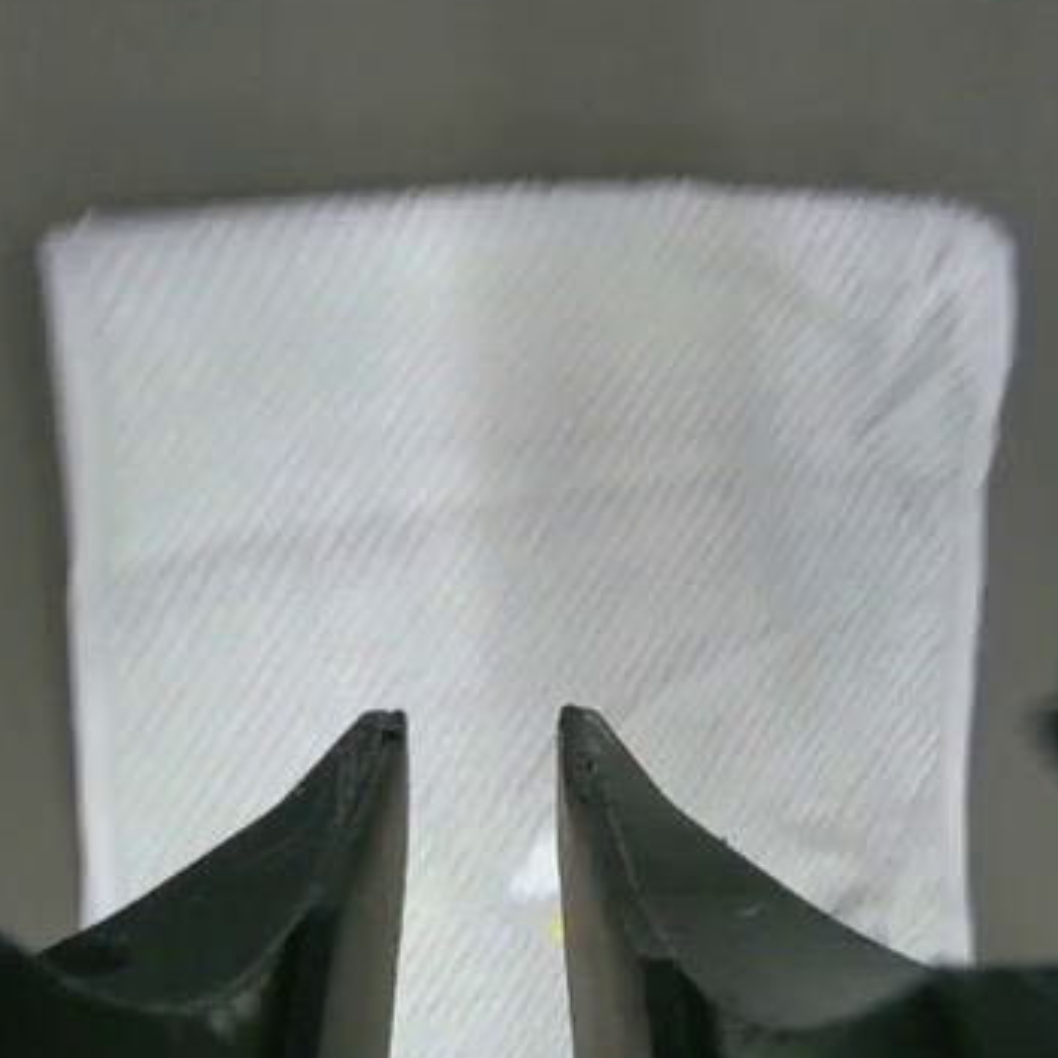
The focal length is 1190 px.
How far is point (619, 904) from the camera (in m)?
0.086
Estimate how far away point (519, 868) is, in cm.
30.5
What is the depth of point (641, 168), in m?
0.294
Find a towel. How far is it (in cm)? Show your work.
Position in the image: (516, 556)
Edge pixels: (75, 705), (974, 647)
Span in the image = sqrt((974 - 75)^2 + (705 - 647)^2) = 901 px
True span ≈ 24.3 cm
Depth = focal length * true span / span in the image = 1190 * 24.3 / 901 = 32.1 cm
